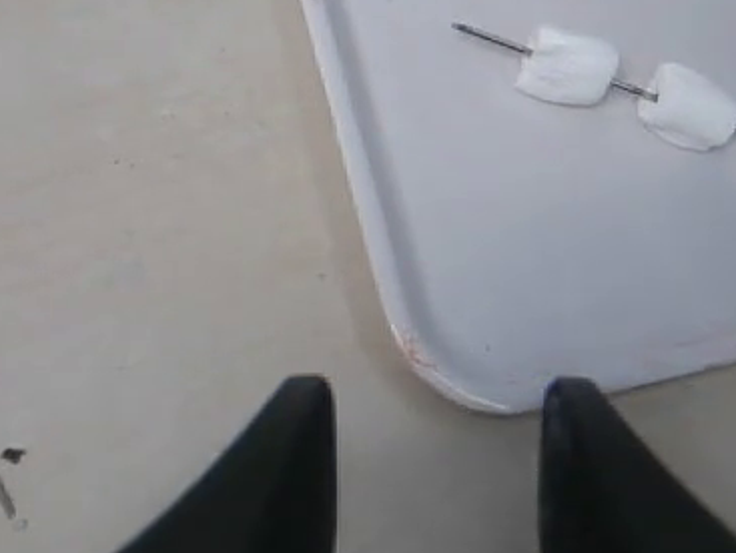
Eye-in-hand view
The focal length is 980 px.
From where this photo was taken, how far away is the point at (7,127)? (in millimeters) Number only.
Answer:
234
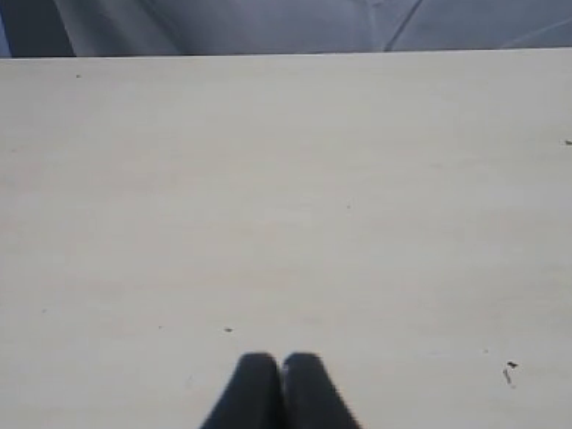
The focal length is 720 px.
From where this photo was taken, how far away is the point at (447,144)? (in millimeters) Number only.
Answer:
522
